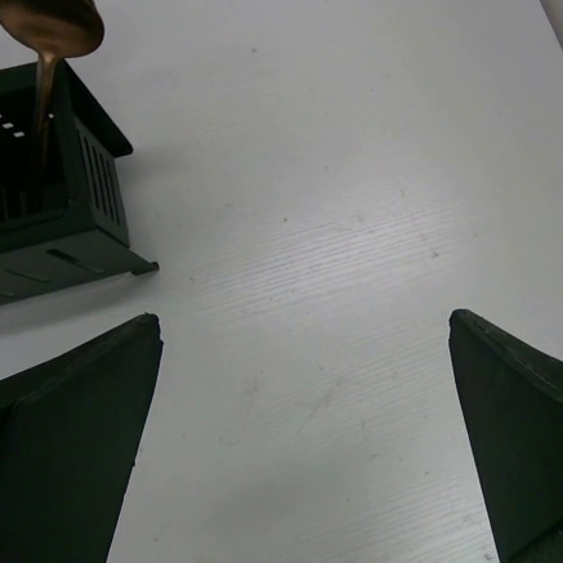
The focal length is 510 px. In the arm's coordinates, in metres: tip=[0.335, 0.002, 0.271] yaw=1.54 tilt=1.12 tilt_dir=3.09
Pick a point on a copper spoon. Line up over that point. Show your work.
Copper spoon: at (43, 5)
Spot straight below the gripper: (304, 361)
Error right in the image ≈ -0.122 m
Error up in the image ≈ 0.153 m
Image right, in the arm's axes = (cos(yaw), sin(yaw)) = (cos(1.54), sin(1.54)) = (0.031, 1.000)
Image up, in the arm's axes = (-sin(yaw), cos(yaw)) = (-1.000, 0.031)
Move = error right × image right + error up × image up = -0.122 × (0.031, 1.000) + 0.153 × (-1.000, 0.031) = (-0.157, -0.117) m
Target = tip + move = (0.335, 0.002) + (-0.157, -0.117) = (0.178, -0.115) m
Length of the move = √((-0.157)² + (-0.117)²) = 0.196 m
Already lined up (within 0.02 m)? 0.196 ≥ 0.02, so no
